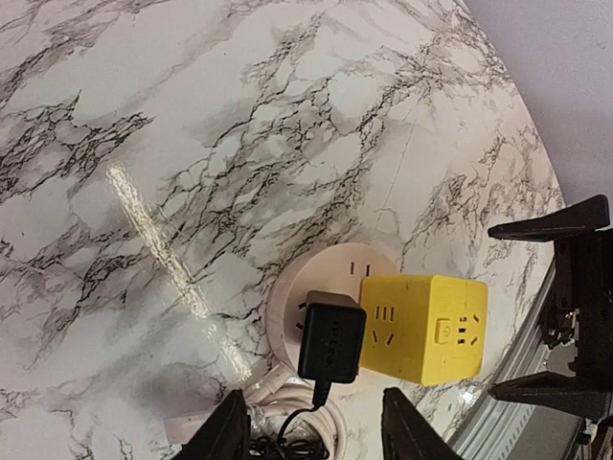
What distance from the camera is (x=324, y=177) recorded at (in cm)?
23.8

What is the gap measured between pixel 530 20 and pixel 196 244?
0.616m

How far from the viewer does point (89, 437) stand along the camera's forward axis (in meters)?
0.140

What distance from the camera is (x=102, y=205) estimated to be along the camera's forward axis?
0.166m

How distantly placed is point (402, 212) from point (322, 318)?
16.6 cm

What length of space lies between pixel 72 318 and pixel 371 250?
19.5 cm

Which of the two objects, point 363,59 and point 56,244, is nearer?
point 56,244

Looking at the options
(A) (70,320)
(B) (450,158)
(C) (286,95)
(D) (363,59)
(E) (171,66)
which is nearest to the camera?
(A) (70,320)

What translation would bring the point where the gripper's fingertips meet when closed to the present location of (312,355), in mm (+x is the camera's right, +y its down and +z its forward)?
(-1, -3, 38)

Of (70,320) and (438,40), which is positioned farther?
(438,40)

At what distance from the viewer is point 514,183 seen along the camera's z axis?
0.382 meters

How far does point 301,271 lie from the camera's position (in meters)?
0.189

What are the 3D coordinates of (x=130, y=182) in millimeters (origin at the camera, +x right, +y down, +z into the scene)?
(-111, -33, 176)

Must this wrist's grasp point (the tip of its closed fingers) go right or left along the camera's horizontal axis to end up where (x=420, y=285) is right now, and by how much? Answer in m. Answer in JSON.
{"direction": "right", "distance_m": 0.055}

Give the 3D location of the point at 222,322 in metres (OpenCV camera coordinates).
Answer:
(-0.056, 0.053, 0.191)

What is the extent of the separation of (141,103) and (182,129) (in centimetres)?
3.6

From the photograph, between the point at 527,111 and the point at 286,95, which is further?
the point at 527,111

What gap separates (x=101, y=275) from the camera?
0.528ft

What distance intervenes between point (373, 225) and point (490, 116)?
0.280 metres

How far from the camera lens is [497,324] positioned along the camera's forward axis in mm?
323

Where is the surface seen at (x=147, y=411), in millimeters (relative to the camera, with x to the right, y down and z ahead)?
(-101, 107, 160)

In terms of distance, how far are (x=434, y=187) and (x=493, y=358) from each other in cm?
20.9

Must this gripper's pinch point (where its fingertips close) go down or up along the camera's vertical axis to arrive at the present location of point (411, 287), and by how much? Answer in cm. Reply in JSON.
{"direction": "up", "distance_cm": 2.6}

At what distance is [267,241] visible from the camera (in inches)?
8.35

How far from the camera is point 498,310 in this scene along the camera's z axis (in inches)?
12.84

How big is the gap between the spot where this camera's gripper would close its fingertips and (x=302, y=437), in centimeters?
14.2

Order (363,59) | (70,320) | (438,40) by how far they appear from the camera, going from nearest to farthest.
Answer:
(70,320) < (363,59) < (438,40)
